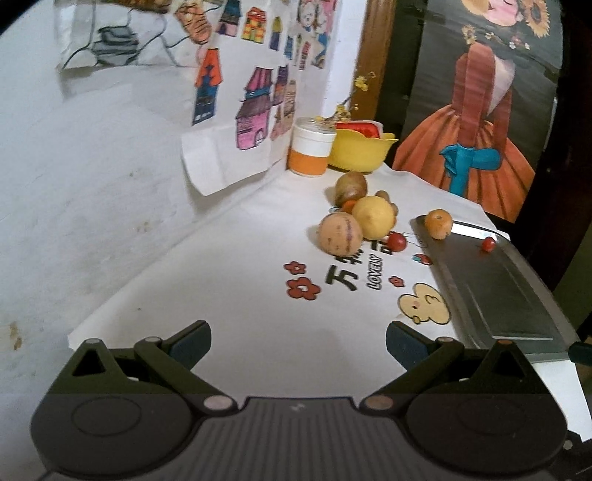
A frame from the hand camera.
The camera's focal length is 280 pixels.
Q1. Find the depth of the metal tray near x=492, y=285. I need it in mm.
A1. 304mm

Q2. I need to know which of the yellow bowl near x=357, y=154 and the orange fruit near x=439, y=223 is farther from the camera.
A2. The yellow bowl

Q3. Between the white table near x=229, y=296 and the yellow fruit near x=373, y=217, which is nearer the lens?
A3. The white table

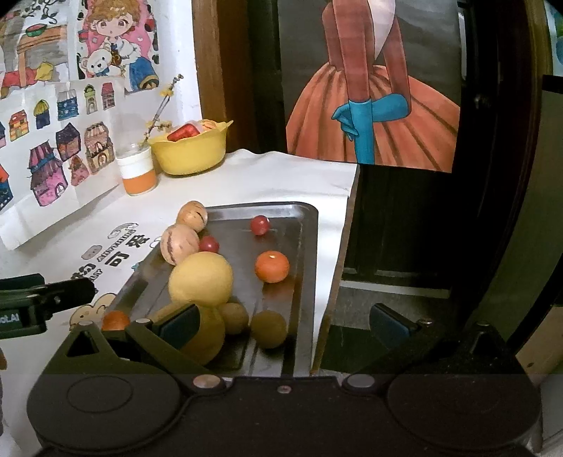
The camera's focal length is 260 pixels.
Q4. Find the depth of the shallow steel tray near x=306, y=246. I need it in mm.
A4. 285mm

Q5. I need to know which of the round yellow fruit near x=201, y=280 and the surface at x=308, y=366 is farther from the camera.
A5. The round yellow fruit near x=201, y=280

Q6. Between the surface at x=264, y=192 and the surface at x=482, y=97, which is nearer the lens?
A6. The surface at x=264, y=192

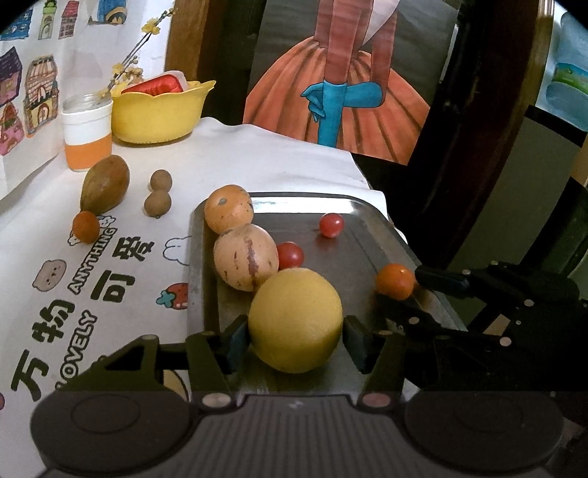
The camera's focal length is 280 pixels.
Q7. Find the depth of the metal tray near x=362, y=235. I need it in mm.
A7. 290mm

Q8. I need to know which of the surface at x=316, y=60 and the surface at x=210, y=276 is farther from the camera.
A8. The surface at x=316, y=60

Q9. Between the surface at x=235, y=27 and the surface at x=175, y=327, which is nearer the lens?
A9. The surface at x=175, y=327

